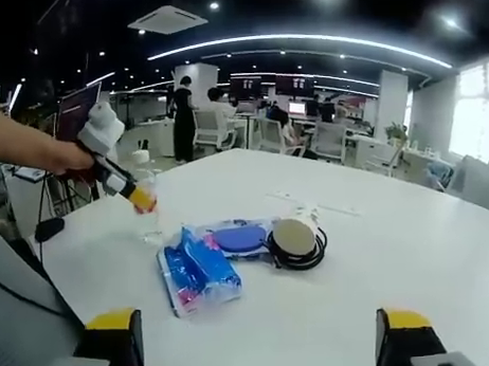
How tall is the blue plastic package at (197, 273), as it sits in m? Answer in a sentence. It's 0.048 m tall.
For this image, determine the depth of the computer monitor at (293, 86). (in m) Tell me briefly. Looks like 2.912 m.
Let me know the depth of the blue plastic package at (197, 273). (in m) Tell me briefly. Maybe 0.290 m.
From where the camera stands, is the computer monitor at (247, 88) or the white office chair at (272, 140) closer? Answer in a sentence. The white office chair is closest.
